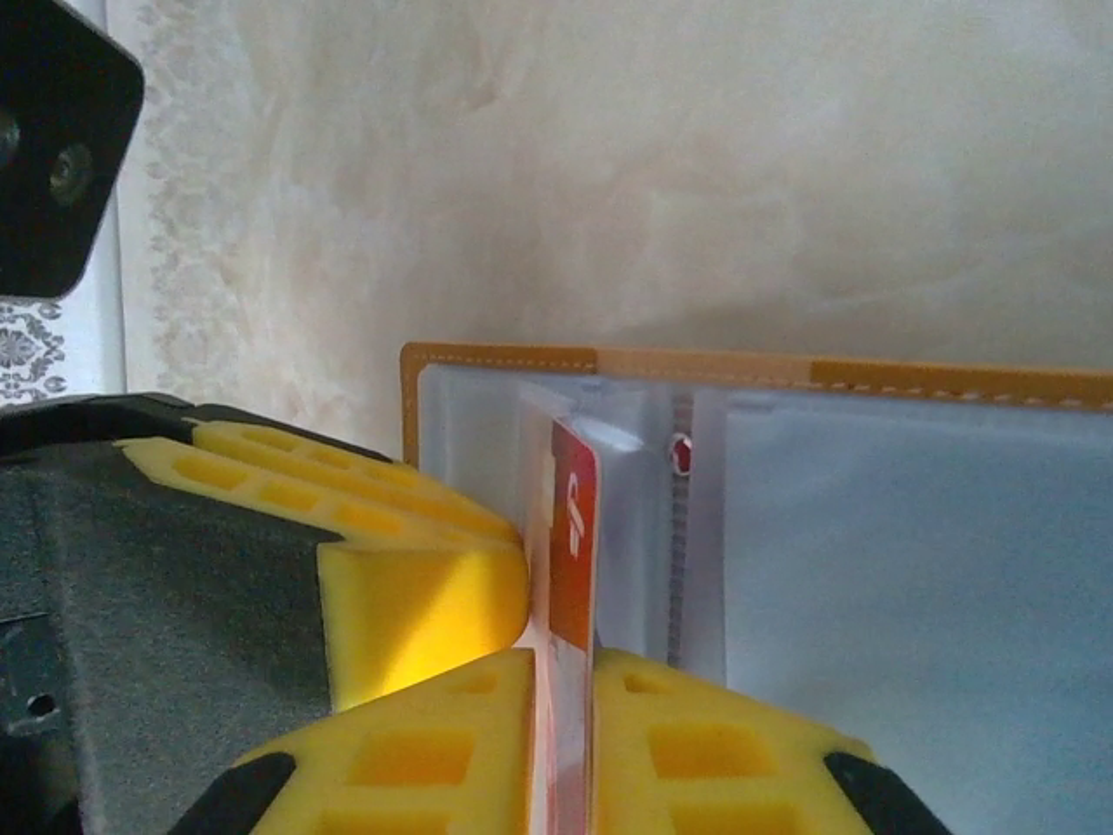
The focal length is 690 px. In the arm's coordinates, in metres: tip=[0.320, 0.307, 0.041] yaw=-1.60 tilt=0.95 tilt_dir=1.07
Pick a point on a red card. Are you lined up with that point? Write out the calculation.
Red card: pixel (576, 522)
Spot straight below the gripper: (644, 652)
Gap right in the picture ≈ -0.002 m
Gap up in the picture ≈ 0.022 m
Picture right, in the arm's axes = (cos(yaw), sin(yaw)) = (cos(-1.60), sin(-1.60)) = (-0.029, -1.000)
Picture up, in the arm's axes = (-sin(yaw), cos(yaw)) = (1.000, -0.029)
Move = gap right · picture right + gap up · picture up = -0.002 · (-0.029, -1.000) + 0.022 · (1.000, -0.029) = (0.022, 0.001) m
New position = tip + move = (0.320, 0.307) + (0.022, 0.001) = (0.342, 0.308) m
Length of the move = √(0.022² + 0.001²) = 0.022 m
Lined up (within 0.02 m)? 0.022 ≥ 0.02, so no
